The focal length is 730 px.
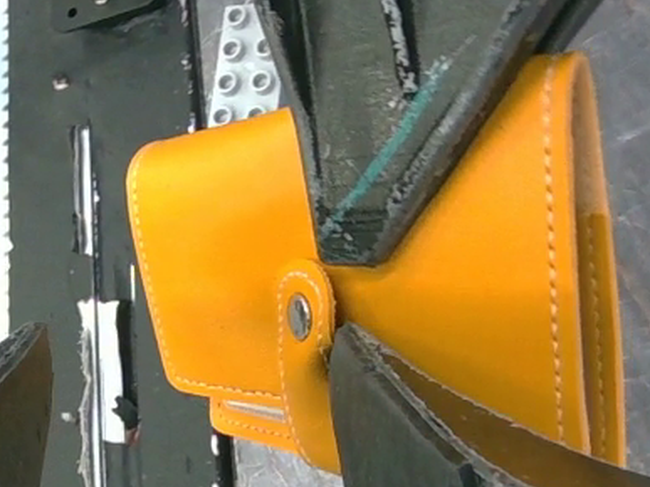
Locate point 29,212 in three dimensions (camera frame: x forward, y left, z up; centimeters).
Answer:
(37.5, 16.1, 1.7)

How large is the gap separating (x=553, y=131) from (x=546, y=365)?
3.7cm

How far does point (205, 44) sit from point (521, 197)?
0.284 m

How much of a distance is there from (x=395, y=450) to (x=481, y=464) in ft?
0.072

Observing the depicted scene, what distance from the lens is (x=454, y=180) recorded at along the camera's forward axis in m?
0.130

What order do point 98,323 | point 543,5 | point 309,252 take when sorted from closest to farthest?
point 543,5 → point 309,252 → point 98,323

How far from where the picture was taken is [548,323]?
0.124m

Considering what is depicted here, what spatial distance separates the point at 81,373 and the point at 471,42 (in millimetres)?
286

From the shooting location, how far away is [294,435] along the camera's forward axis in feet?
0.514

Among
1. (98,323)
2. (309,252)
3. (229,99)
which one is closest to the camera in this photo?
(309,252)

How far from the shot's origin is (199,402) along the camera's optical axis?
332mm

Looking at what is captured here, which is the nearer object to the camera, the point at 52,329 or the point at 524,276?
the point at 524,276

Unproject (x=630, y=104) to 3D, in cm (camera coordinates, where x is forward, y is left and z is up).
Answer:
(31.6, -12.0, 5.5)

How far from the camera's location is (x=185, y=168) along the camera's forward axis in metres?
0.163

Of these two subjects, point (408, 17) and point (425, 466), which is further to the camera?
point (408, 17)

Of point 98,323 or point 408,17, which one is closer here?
point 408,17

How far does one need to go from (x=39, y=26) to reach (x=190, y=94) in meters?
0.113

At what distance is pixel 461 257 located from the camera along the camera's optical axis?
0.130 m

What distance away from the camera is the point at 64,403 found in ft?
1.134

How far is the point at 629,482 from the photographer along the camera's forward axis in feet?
0.253

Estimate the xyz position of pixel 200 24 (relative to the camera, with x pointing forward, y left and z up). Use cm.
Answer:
(37.8, 6.6, 11.5)

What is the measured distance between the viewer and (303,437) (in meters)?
0.154

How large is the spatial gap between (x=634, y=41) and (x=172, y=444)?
0.861 feet
